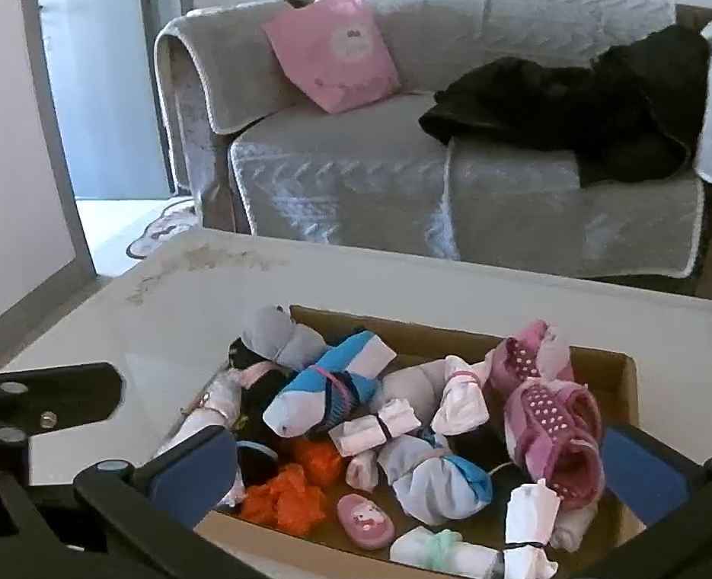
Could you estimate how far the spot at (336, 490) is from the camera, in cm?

Approximately 38.5 centimetres.

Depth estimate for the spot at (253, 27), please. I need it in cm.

Roughly 148.9 centimetres.

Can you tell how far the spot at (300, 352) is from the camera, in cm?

Estimated at 40.9 centimetres.

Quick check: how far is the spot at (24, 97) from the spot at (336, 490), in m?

Just about 1.556 metres.

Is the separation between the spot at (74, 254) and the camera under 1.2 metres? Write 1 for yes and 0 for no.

0

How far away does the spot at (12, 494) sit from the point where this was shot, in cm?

7.2 centimetres from the camera.

